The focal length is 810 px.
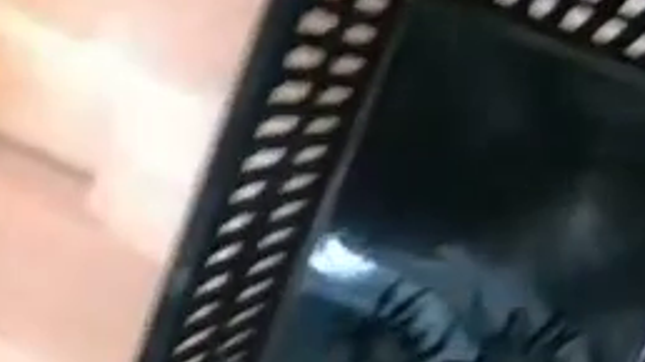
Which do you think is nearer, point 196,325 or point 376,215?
point 196,325

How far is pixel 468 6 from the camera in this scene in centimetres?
18.5

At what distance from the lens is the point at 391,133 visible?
19.2 centimetres

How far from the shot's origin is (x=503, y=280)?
0.625ft

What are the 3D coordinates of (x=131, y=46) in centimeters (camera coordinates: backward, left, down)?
(-20.6, 4.8, -3.3)

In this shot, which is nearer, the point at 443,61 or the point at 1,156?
the point at 443,61

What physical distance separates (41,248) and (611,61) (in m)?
0.150

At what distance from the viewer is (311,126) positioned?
0.565 ft

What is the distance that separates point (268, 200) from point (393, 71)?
0.147ft

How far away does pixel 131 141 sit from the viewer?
20.9 centimetres

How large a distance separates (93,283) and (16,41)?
66 millimetres

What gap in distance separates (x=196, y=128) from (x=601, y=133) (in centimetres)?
9.5

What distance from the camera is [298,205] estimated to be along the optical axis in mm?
185

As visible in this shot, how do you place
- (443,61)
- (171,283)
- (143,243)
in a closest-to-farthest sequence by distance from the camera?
(171,283), (443,61), (143,243)

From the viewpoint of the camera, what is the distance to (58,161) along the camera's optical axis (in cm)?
21.4

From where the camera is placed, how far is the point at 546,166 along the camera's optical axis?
0.608 ft

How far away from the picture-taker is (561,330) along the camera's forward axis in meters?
0.188

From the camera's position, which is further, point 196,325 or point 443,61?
point 443,61

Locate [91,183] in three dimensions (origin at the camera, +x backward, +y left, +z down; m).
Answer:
(-0.213, 0.061, 0.001)

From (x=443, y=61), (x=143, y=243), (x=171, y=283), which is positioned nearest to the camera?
(x=171, y=283)

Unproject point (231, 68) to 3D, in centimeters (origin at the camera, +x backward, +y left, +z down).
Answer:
(-20.1, 2.2, -2.7)

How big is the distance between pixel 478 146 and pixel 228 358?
0.247ft
